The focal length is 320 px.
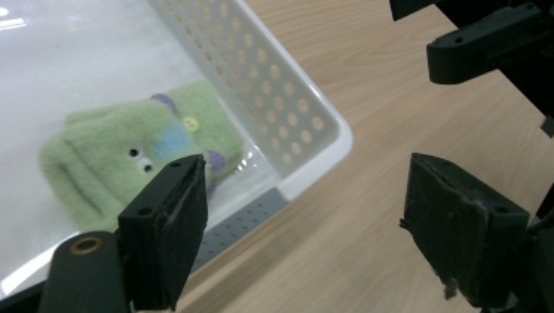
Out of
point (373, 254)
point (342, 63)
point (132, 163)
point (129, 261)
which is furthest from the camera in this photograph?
point (342, 63)

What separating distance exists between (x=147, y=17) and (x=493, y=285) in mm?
313

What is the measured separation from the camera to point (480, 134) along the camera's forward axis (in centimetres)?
38.4

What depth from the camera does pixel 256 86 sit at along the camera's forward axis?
0.763 ft

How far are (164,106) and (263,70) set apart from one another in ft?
0.232

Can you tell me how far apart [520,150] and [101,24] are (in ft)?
1.570

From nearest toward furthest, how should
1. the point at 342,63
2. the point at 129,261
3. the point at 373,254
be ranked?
the point at 129,261 < the point at 373,254 < the point at 342,63

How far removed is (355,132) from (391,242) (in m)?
0.106

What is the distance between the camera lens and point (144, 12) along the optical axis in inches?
11.35

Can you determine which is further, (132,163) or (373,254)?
(373,254)

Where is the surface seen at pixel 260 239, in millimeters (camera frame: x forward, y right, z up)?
(228, -11, -58)

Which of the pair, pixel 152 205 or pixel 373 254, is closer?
pixel 152 205

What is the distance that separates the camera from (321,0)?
0.403 m

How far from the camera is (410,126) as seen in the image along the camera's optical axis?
0.345 m

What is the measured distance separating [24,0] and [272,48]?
20.6 cm

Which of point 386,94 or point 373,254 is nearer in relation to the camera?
point 373,254

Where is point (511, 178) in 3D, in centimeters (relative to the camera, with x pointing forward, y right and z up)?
(36.2, 26.9, -2.5)

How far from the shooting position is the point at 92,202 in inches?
6.16

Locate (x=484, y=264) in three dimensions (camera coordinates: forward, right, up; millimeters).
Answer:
(66, 43, -23)

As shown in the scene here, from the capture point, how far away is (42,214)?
0.619 ft

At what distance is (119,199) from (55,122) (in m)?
0.098

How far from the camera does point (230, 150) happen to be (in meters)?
0.216

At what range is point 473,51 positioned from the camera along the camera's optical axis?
0.425 feet
